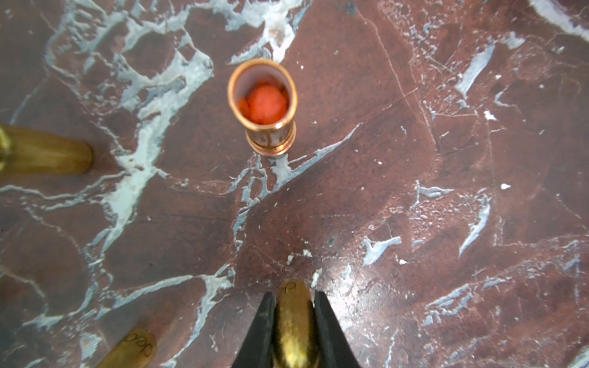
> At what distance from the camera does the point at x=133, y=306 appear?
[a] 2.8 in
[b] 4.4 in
[b] 4.4 in
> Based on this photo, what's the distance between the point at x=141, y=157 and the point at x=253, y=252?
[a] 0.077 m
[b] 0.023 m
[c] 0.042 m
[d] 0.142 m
[a] 0.077 m
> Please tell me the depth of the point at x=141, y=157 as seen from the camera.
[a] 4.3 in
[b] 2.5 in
[a] 4.3 in
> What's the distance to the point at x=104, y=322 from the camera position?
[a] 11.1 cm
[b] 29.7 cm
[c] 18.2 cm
[a] 11.1 cm
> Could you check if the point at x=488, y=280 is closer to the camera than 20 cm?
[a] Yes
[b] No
[a] Yes
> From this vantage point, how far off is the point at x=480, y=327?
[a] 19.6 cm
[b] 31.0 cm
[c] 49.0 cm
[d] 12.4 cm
[d] 12.4 cm
